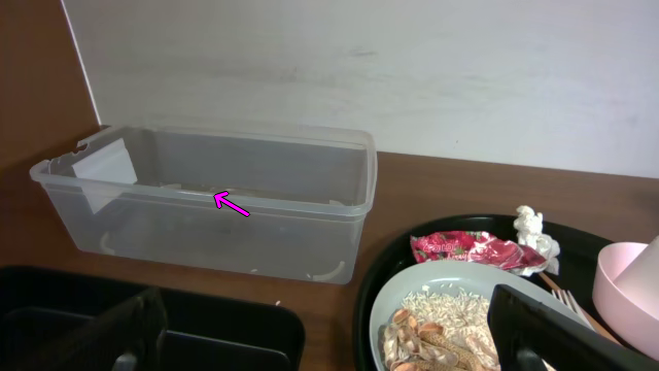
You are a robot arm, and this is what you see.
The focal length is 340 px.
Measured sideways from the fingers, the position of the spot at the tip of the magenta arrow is 10 centimetres to the left.
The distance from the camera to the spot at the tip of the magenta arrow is 28 centimetres.
